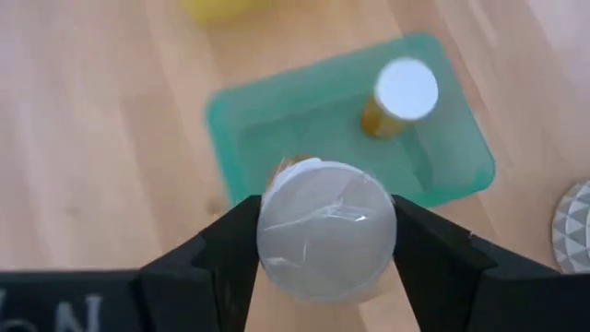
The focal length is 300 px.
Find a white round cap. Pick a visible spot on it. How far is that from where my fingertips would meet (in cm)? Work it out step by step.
Where the fingertips would meet: pixel (323, 217), depth: about 10.9 cm
White round cap: pixel (407, 87), depth: about 22.0 cm
Forward = object depth - fingertip depth = 22.0 - 10.9 = 11.1 cm
Right of the fingertips: about 7.3 cm
Down from the fingertips: about -7.8 cm
Total distance = sqrt(forward^2 + right^2 + down^2) = sqrt(11.1^2 + 7.3^2 + (-7.8)^2) = 15.4 cm
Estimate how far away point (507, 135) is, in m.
0.291
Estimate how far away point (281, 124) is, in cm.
28.2
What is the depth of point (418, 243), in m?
0.080
